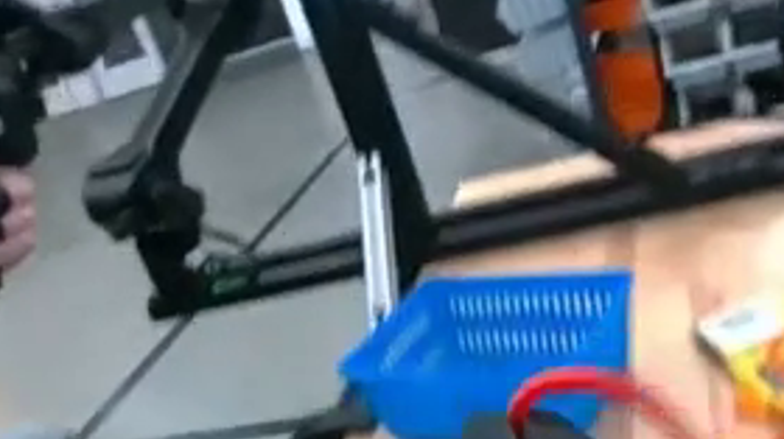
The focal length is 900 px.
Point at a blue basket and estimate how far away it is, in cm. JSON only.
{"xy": [477, 331], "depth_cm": 60.7}
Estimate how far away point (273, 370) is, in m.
2.565
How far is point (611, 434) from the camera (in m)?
0.491
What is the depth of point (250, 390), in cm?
249.7
